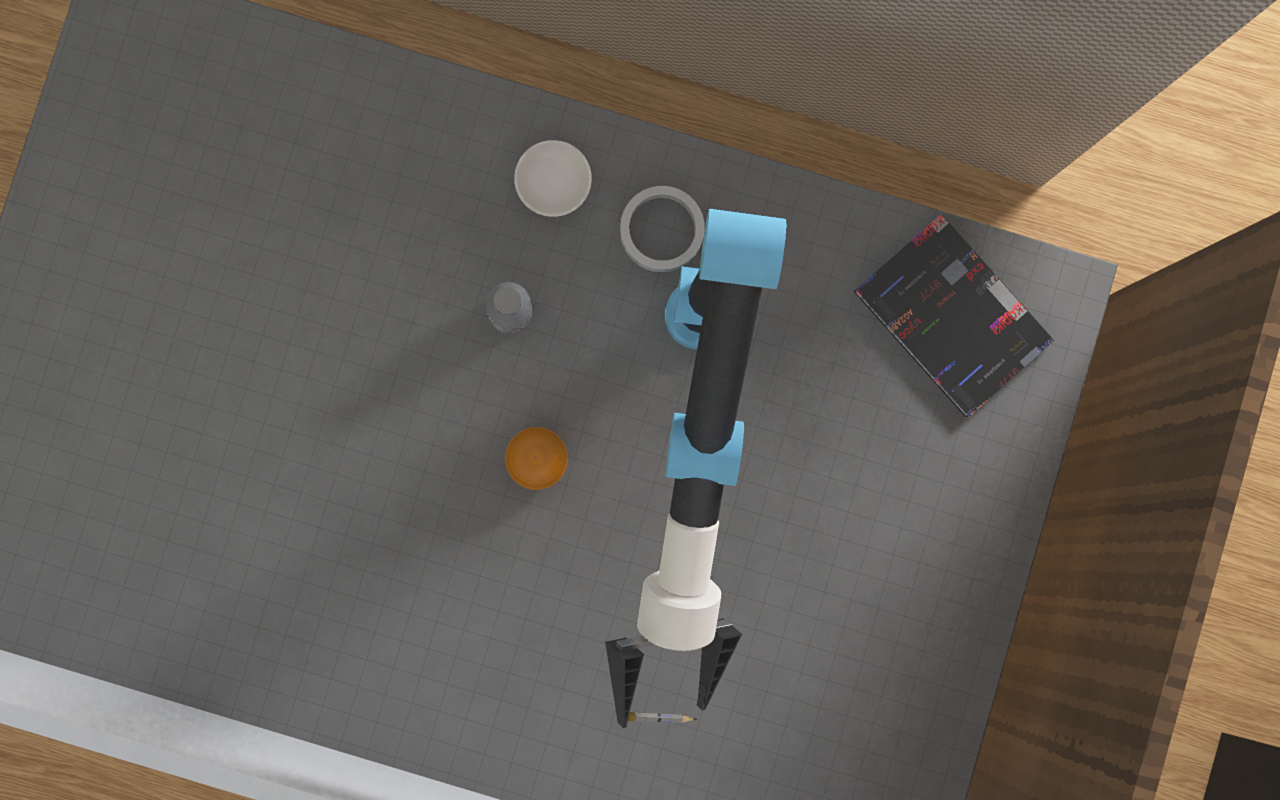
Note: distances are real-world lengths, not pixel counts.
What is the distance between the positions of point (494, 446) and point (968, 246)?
587mm

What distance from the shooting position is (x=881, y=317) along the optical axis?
8.042 ft

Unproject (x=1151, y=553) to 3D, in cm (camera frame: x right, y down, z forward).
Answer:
(51.4, 15.4, 216.2)

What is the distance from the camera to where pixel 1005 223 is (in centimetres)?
323.8

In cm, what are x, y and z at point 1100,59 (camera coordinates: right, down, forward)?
(54.1, -40.0, 253.0)

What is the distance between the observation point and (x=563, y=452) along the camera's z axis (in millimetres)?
2398

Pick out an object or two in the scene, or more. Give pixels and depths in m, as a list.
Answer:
- bottle (509, 308): 2.340 m

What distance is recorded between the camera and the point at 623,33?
3079 mm

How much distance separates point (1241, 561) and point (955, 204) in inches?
26.87

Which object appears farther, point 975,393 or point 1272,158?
point 1272,158

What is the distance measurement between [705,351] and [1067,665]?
0.727 meters

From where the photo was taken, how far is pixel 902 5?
2.551 meters

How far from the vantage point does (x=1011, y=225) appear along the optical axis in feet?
10.624

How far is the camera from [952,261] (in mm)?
2459

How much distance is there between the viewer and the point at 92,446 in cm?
243.1

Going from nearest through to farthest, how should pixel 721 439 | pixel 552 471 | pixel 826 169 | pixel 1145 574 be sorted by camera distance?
pixel 721 439, pixel 1145 574, pixel 552 471, pixel 826 169

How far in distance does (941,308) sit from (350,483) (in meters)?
0.701

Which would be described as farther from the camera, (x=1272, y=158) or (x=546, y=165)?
(x=1272, y=158)
